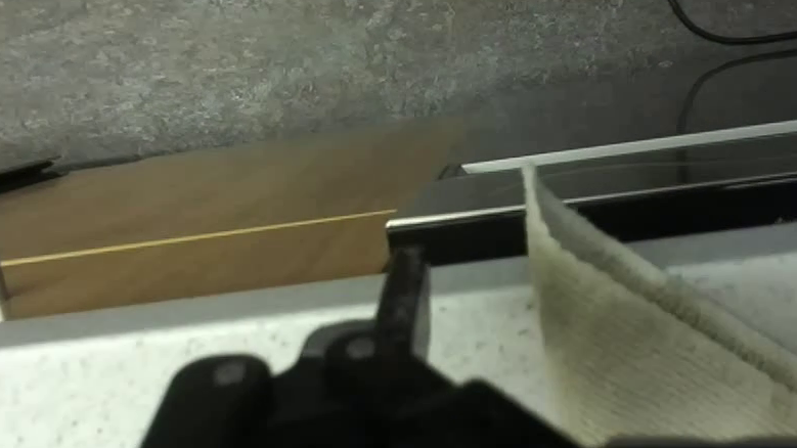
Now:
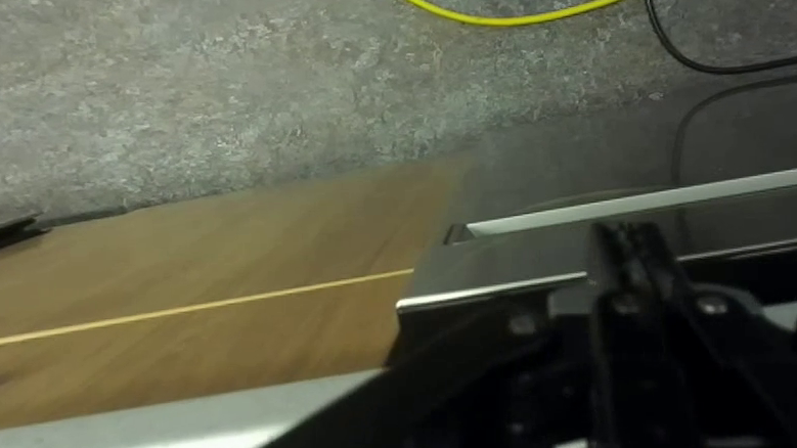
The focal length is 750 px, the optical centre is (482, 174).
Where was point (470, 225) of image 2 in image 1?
[465, 165]
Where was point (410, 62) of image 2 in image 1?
[423, 22]
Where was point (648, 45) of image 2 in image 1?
[660, 13]
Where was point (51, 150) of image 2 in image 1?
[69, 97]
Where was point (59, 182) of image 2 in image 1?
[77, 129]
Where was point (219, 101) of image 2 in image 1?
[234, 55]
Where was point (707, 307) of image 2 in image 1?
on the gripper
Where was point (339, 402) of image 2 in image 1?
on the gripper
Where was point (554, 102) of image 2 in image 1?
[564, 67]
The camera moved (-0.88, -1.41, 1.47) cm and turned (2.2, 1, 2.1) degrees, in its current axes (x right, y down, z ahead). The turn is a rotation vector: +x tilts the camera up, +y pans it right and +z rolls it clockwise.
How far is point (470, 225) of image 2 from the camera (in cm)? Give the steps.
Same point in image 1: (465, 165)
Lens distortion: small
With the camera's turn undone = (465, 165) rotated by (-2.2, -1, -2.1) degrees = (452, 195)
Disparity in y = 195 − 225 = -30 px
Pixels from centre = 195 − 174 = 21 px
Depth = (focal length × move down − pixels from centre × move ahead) / disparity = (750 × (-1.41) − 21 × 1.47) / (-30) = (-1057.5 − 30.87) / (-30) = -1088.37 / (-30) = 36.3 cm
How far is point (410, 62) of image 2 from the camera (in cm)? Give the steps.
Same point in image 1: (423, 22)
Lens distortion: small
With the camera's turn undone = (423, 22) rotated by (-2.2, -1, -2.1) degrees = (405, 54)
Disparity in y = 54 − 62 = -8 px, too small to triangulate
Depth by eye ≈ 106.4 cm
